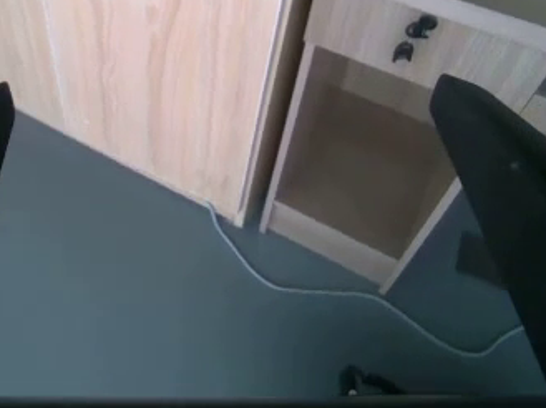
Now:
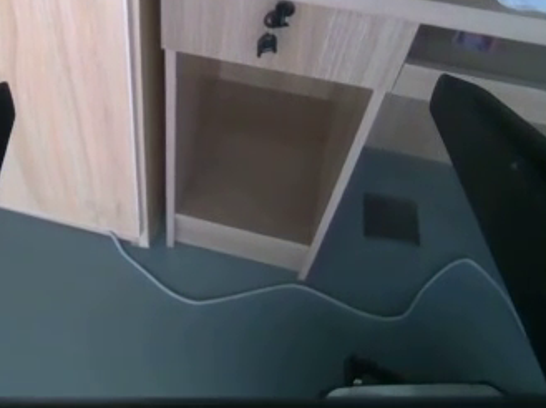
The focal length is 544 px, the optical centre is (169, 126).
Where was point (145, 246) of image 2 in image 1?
[239, 225]
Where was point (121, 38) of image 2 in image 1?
[270, 25]
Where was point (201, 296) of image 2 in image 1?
[282, 282]
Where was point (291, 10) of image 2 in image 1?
[433, 24]
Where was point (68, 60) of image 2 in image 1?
[217, 36]
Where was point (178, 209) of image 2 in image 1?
[278, 197]
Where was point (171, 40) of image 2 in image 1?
[314, 34]
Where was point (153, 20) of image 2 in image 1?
[301, 14]
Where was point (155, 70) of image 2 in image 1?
[292, 59]
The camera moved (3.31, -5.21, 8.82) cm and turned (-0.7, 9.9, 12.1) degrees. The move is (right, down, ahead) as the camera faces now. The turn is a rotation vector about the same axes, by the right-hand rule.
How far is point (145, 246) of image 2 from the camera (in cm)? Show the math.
Match in image 1: (239, 225)
Lens distortion: small
Corrected for the turn = (239, 225) rotated by (0.7, -9.9, -12.1) degrees = (163, 210)
Parallax in y = 210 − 246 = -36 px
Pixels from centre = 210 − 126 = 84 px
Depth = (focal length × move down − pixels from centre × move ahead) / parallax = (544 × (-5.21) − 84 × 8.82) / (-36) = (-2834.24 − 740.88) / (-36) = -3575.12 / (-36) = 99.3 cm
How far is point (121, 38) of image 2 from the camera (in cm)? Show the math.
Match in image 1: (270, 25)
Lens distortion: small
Corrected for the turn = (270, 25) rotated by (0.7, -9.9, -12.1) degrees = (152, 11)
Parallax in x = 152 − 121 = 31 px
Pixels from centre = 152 − 169 = -17 px
Depth = (focal length × move right − pixels from centre × move ahead) / parallax = (544 × 3.31 − (-17) × 8.82) / 31 = (1800.64 − (-149.94)) / 31 = 1950.58 / 31 = 62.9 cm
